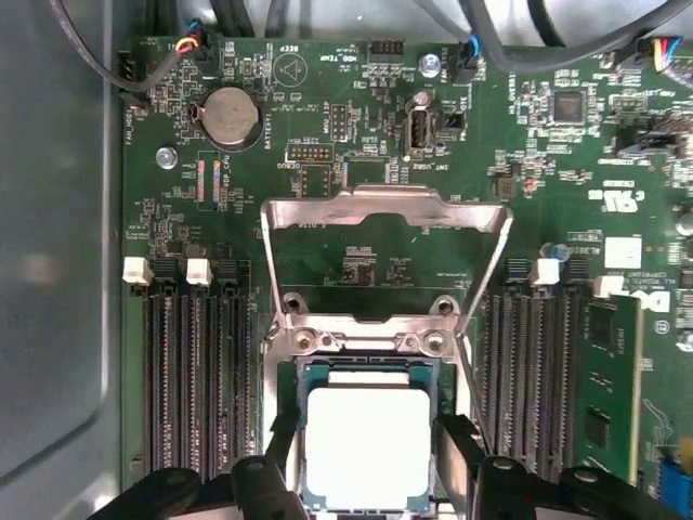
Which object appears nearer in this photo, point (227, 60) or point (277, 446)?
point (277, 446)

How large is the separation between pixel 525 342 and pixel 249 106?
0.428 feet

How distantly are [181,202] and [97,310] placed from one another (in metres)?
0.047

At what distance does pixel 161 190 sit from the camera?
0.511ft

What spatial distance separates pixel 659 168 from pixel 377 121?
4.23 inches

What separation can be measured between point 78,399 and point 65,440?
0.041 feet

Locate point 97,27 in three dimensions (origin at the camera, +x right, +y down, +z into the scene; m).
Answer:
(-0.083, -0.079, 0.141)

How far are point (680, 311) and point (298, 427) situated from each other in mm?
148

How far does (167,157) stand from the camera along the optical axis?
15.4 cm

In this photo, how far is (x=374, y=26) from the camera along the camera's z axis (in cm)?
16.8

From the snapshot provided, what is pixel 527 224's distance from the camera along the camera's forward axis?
6.24 inches

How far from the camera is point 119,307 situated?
6.08 inches

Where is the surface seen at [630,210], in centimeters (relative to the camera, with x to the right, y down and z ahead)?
(10.6, -2.0, 15.9)

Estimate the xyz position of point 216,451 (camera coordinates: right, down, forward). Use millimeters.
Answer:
(-48, 69, 158)

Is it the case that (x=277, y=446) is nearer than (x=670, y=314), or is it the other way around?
(x=277, y=446)

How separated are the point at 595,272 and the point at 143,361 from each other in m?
0.171

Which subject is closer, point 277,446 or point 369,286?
point 277,446

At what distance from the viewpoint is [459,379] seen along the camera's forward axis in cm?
15.8

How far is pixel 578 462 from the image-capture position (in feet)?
0.503

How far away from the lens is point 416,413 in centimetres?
14.9

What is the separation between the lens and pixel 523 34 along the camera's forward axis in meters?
0.167
